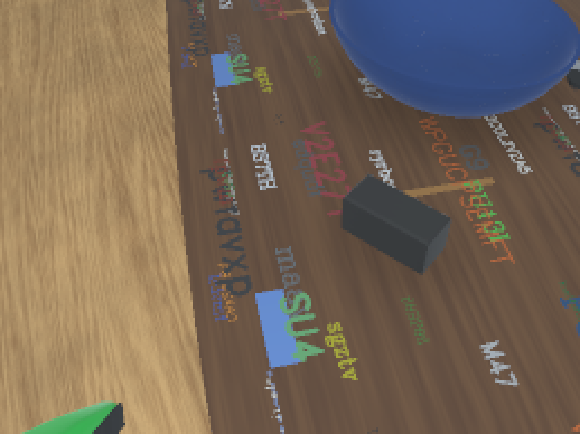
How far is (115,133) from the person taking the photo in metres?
0.37

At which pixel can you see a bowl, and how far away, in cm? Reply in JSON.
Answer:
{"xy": [453, 36], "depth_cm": 42.3}

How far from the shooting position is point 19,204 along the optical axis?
33.2cm

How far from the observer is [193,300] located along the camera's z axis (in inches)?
11.29

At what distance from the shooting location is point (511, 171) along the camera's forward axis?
340mm

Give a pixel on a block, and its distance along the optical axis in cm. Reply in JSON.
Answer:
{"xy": [395, 222], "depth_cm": 28.4}
